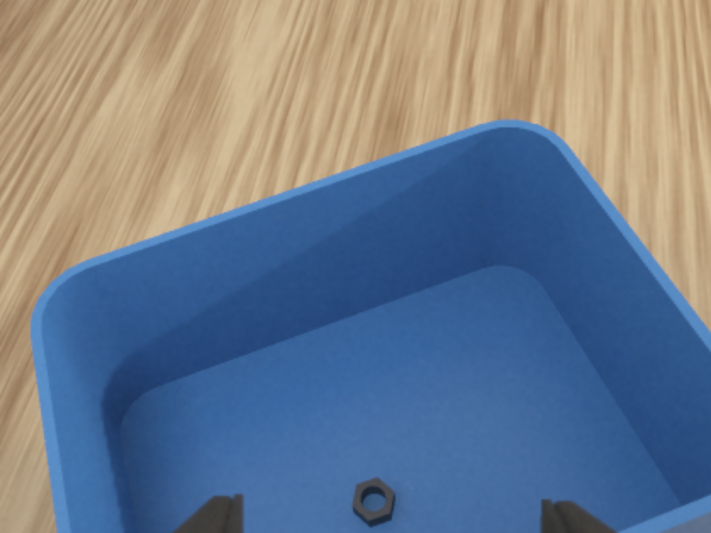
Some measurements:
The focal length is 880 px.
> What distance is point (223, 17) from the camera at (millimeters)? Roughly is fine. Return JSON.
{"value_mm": 470}
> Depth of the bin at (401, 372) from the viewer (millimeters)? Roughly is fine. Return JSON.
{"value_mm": 331}
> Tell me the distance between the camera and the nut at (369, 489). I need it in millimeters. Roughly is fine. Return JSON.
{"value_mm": 302}
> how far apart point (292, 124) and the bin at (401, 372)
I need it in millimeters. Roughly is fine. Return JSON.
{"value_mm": 144}
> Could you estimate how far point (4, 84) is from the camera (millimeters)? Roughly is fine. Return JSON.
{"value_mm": 456}
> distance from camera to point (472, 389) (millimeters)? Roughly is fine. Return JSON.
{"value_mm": 325}
